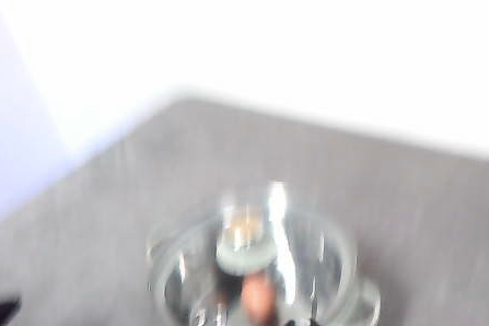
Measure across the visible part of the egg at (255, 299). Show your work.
True size ≈ 4.0 cm
Opposite edges: (241, 299), (275, 299)
Size in the image = 275 - 241 = 34 px
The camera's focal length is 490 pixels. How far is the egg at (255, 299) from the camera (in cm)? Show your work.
Depth = focal length × true size / size in the image = 490 × 4.0 / 34 = 57.6 cm
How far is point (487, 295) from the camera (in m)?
0.656
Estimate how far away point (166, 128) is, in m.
1.032
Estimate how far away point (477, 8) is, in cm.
73.0
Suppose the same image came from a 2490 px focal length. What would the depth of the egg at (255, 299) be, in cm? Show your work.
Depth = focal length × true size / size in the image = 2490 × 4.0 / 34 = 292.9 cm
